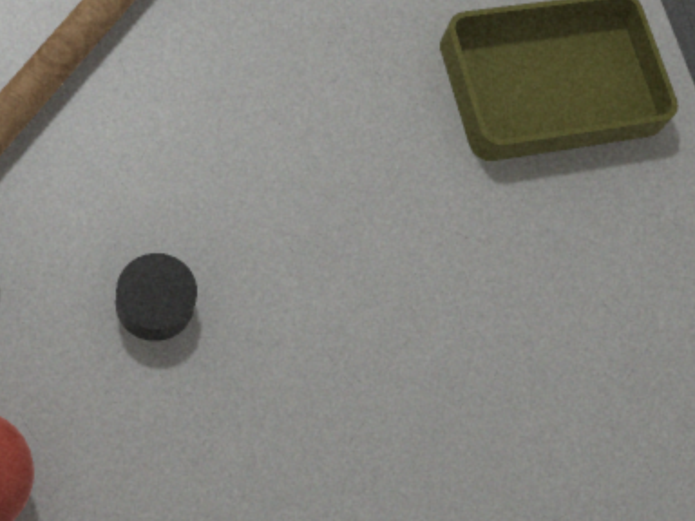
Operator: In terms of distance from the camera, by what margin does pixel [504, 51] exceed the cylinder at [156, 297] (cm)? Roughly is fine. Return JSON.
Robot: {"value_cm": 12}
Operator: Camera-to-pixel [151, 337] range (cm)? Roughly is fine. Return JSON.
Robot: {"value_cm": 74}
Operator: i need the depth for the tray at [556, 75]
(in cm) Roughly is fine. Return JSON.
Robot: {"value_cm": 85}
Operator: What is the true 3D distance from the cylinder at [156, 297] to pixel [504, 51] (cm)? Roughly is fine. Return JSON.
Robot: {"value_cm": 29}
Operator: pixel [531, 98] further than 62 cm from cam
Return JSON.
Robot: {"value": true}
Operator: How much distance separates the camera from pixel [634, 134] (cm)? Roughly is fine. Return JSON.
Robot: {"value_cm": 84}
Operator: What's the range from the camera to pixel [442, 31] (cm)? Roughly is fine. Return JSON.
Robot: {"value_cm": 85}
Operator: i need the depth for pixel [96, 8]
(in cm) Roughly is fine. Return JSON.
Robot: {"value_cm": 78}
